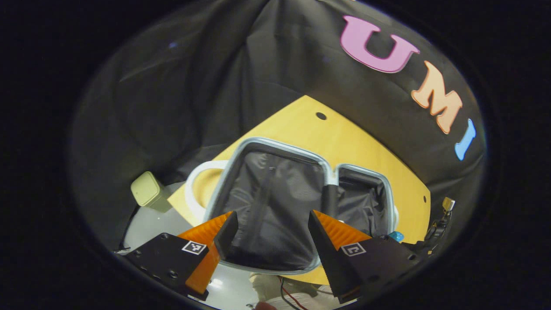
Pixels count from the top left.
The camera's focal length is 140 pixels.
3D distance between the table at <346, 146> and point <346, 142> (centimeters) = 2.7
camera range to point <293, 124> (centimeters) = 49.3
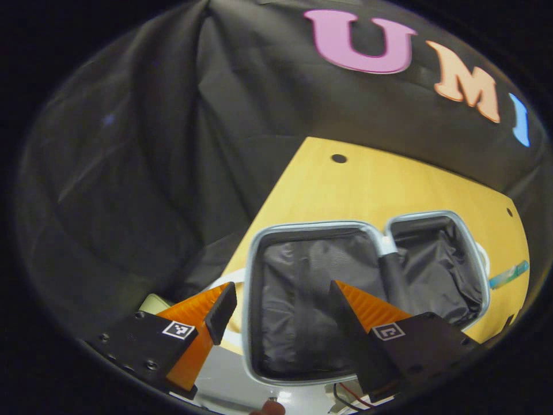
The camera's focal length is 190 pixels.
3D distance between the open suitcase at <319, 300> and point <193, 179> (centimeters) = 67.9
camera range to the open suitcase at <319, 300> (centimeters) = 23.2
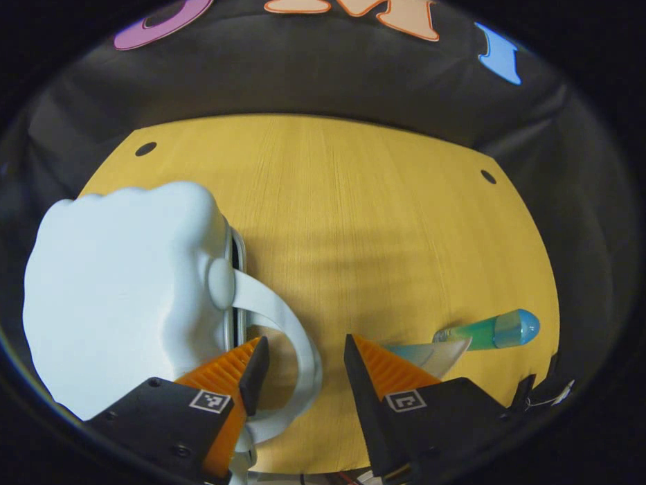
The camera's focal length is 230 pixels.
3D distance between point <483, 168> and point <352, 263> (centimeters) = 48.8
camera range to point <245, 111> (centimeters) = 37.8
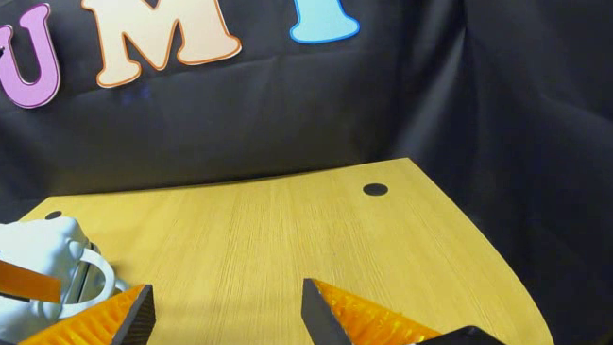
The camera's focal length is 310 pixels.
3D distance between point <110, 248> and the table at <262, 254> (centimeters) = 32.7
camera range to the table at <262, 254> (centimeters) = 51.5
